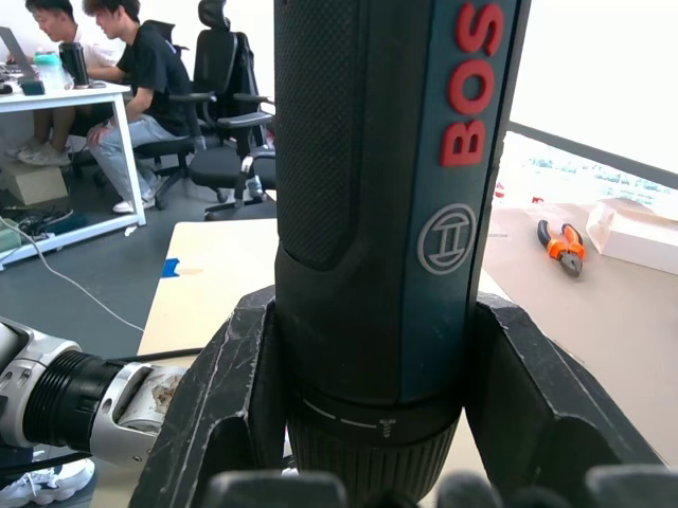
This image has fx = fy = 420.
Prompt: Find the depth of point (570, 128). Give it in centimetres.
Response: 99.4 centimetres.

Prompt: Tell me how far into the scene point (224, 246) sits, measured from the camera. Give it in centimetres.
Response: 55.4 centimetres.

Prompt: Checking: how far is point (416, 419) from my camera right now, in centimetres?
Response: 7.3 centimetres.

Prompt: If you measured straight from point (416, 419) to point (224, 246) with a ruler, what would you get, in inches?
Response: 20.1 inches.

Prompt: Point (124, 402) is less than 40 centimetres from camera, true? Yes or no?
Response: Yes.

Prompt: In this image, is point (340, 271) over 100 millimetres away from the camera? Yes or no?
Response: No.

